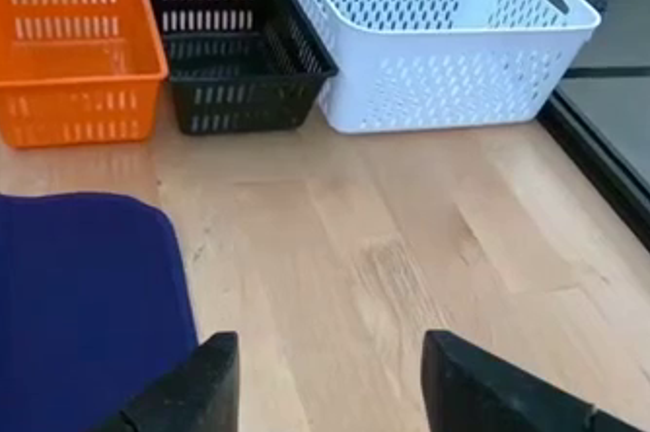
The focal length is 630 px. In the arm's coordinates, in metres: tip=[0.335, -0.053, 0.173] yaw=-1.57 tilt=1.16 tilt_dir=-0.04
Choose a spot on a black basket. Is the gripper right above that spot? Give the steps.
Black basket: at (250, 55)
Going straight down, the gripper lands: below the picture
Offset right in the picture: about -0.011 m
Offset up in the picture: about 0.407 m
Picture right, in the arm's axes = (cos(yaw), sin(yaw)) = (cos(-1.57), sin(-1.57)) = (0.001, -1.000)
Picture up, in the arm's axes = (-sin(yaw), cos(yaw)) = (1.000, 0.001)
Move = offset right * picture right + offset up * picture up = -0.011 * (0.001, -1.000) + 0.407 * (1.000, 0.001) = (0.407, 0.011) m
Target = tip + move = (0.335, -0.053) + (0.407, 0.011) = (0.742, -0.042) m
Length of the move = sqrt(0.407^2 + 0.011^2) = 0.407 m
Lined up (within 0.02 m)? 0.407 >= 0.02, so no
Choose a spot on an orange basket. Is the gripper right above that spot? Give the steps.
Orange basket: at (65, 53)
Going straight down, the gripper lands: below the picture
Offset right in the picture: about -0.150 m
Offset up in the picture: about 0.377 m
Picture right, in the arm's axes = (cos(yaw), sin(yaw)) = (cos(-1.57), sin(-1.57)) = (0.001, -1.000)
Picture up, in the arm's axes = (-sin(yaw), cos(yaw)) = (1.000, 0.001)
Move = offset right * picture right + offset up * picture up = -0.150 * (0.001, -1.000) + 0.377 * (1.000, 0.001) = (0.377, 0.150) m
Target = tip + move = (0.335, -0.053) + (0.377, 0.150) = (0.712, 0.097) m
Length of the move = sqrt(0.377^2 + 0.150^2) = 0.406 m
Lined up (within 0.02 m)? 0.406 >= 0.02, so no
